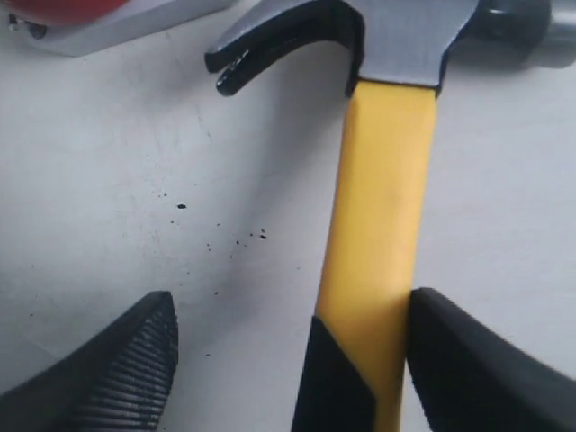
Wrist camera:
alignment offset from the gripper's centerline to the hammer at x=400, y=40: 2.7 centimeters to the right and 7.2 centimeters up
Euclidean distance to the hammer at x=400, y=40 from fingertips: 7.8 centimeters
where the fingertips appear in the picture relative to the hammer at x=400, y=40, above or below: below
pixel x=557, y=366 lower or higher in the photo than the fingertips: lower
